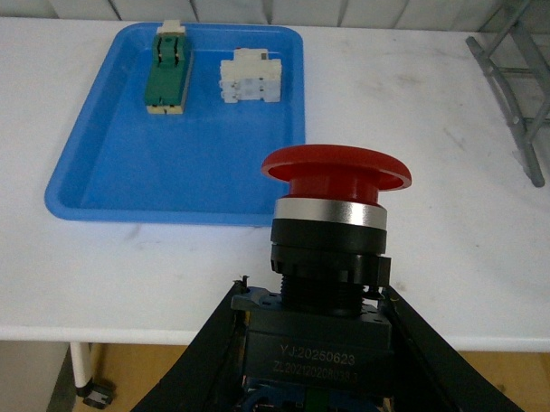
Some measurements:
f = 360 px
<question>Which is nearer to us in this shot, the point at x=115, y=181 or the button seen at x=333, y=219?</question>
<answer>The button seen at x=333, y=219.</answer>
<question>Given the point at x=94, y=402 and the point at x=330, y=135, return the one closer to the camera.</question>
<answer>The point at x=330, y=135.</answer>
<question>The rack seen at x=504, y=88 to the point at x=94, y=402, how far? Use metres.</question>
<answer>1.094 m.</answer>
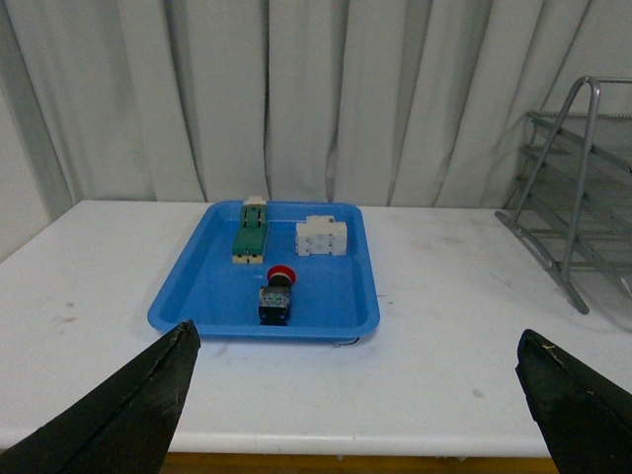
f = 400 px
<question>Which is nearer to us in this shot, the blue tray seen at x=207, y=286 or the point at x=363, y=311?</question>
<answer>The point at x=363, y=311.</answer>
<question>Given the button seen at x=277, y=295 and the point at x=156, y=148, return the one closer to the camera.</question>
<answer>The button seen at x=277, y=295.</answer>
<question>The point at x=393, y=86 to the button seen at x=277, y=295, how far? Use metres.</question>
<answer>0.385 m.</answer>
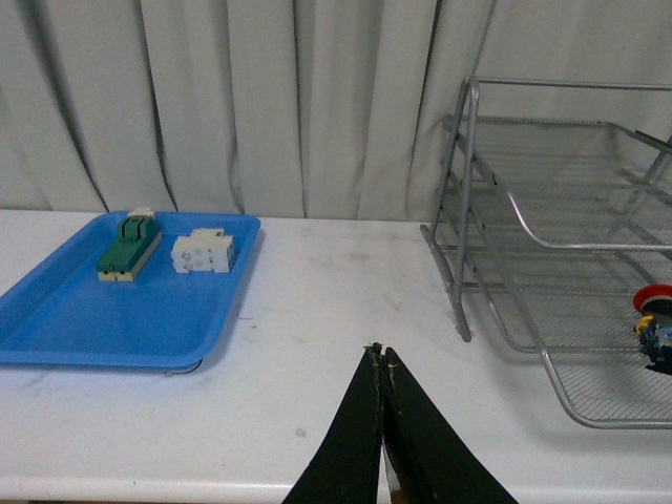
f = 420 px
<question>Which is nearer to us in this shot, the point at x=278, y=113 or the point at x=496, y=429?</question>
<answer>The point at x=496, y=429.</answer>
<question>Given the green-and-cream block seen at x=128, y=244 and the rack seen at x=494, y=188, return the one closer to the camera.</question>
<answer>The rack.</answer>
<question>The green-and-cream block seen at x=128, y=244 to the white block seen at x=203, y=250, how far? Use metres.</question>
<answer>0.116 m.</answer>
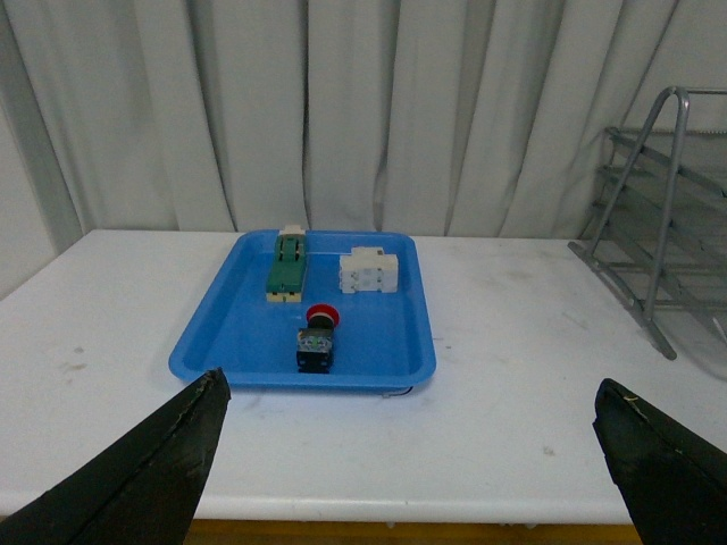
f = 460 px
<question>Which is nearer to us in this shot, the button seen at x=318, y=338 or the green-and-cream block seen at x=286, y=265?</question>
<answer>The button.</answer>
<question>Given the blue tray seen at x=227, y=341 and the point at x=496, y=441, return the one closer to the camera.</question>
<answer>The point at x=496, y=441.</answer>
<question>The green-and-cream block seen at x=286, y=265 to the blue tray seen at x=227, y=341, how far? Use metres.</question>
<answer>0.146 m.</answer>
